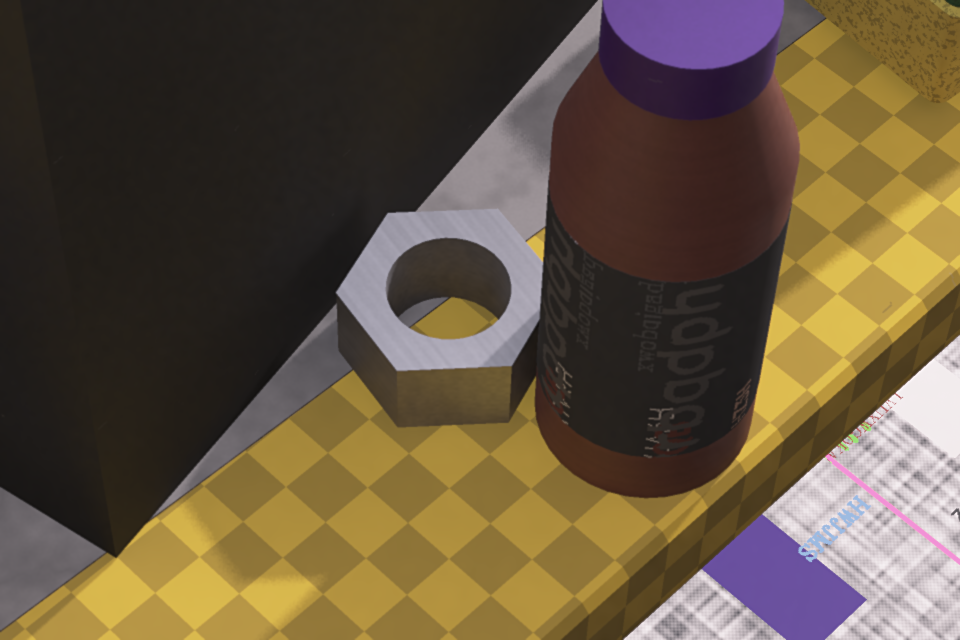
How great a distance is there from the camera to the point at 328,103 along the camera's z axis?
0.51 meters

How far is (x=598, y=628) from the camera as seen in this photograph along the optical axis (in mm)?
538

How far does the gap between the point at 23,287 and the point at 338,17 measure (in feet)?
0.26

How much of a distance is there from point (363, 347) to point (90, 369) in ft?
0.26

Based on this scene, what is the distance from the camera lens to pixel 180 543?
1.750 feet

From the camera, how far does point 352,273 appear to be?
545 millimetres

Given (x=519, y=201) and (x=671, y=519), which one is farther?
(x=519, y=201)

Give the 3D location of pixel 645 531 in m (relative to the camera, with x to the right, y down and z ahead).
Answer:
(0.032, 0.041, 0.537)

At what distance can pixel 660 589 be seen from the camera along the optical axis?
1.811 feet

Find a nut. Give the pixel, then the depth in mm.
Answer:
[433, 270], 560 mm

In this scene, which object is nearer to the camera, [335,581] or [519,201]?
[335,581]

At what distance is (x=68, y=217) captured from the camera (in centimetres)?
44.6

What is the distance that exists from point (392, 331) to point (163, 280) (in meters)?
0.06

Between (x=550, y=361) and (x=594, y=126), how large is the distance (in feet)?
0.23

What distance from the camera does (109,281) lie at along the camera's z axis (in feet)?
1.54

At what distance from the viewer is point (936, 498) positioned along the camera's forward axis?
4.940ft

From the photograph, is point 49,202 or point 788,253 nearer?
point 49,202

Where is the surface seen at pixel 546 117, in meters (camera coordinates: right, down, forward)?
(0.014, -0.044, 0.596)
